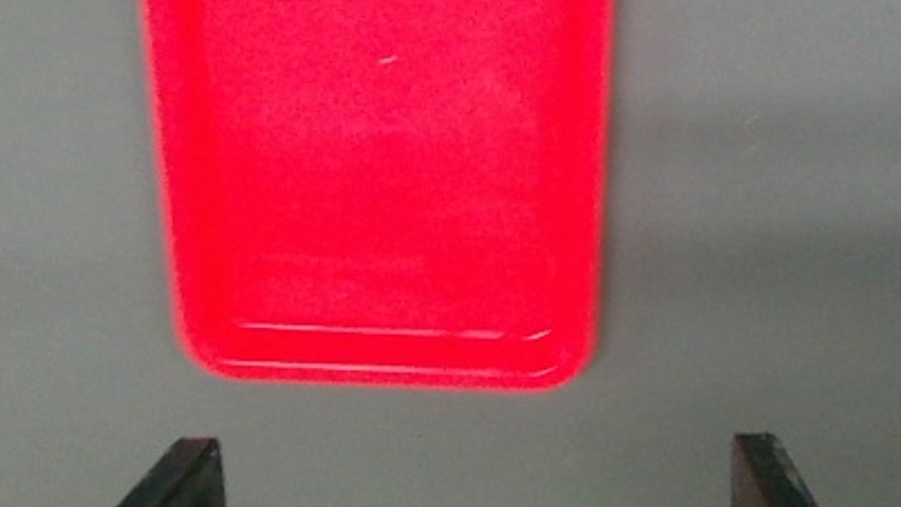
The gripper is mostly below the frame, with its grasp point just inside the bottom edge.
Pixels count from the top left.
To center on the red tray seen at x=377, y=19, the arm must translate left.
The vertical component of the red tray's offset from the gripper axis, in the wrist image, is 11.7 cm up.
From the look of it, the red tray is 51.8 cm from the camera.
